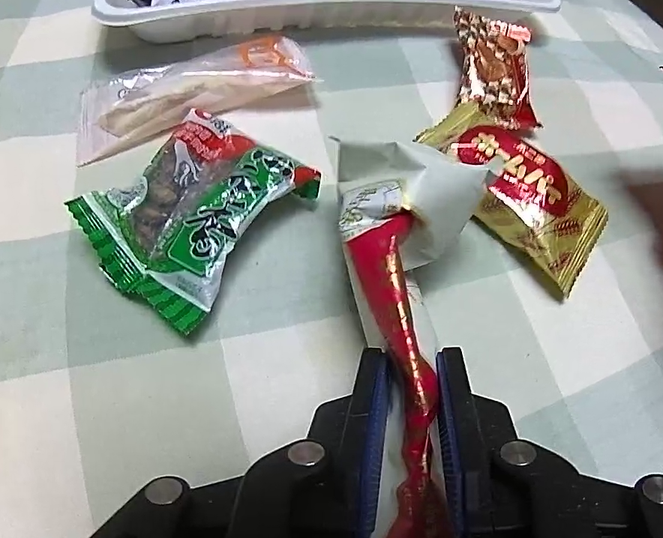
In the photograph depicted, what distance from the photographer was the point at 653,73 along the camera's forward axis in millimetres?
265

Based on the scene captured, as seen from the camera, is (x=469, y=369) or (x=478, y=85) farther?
(x=478, y=85)

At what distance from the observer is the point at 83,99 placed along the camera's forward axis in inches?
7.22

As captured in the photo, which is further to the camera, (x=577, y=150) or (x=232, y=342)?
(x=577, y=150)

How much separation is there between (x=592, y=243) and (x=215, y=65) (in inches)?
6.97

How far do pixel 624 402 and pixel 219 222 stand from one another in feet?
0.521

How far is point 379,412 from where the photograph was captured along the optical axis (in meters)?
0.095

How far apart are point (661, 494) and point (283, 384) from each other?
0.354ft

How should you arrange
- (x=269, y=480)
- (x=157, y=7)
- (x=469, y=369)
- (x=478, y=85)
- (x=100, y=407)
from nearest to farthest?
(x=269, y=480) → (x=100, y=407) → (x=469, y=369) → (x=157, y=7) → (x=478, y=85)

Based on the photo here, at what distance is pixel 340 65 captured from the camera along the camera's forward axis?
0.211 meters

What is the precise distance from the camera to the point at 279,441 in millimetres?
131

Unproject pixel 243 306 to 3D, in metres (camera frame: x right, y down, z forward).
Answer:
(-0.029, 0.012, 0.150)

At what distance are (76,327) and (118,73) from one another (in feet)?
0.414

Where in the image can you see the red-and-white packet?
(403,284)

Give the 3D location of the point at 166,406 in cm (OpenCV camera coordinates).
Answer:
(-5.2, 4.2, 13.1)

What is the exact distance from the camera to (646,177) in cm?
20.6

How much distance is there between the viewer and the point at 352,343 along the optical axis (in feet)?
0.487

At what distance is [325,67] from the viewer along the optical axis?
0.209 meters
